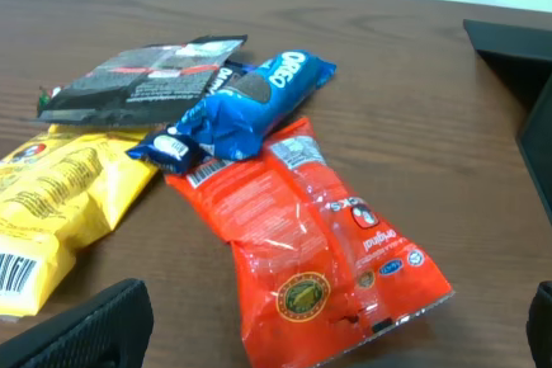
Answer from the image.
**Which appears later when sweeping across the photo from right to left, the yellow packet at x=50, y=199 or the blue packet at x=236, y=116?**
the yellow packet

**Which side of the yellow packet at x=50, y=199 is the inner side, facing the blue packet at x=236, y=116, in the image, right or left?**
right

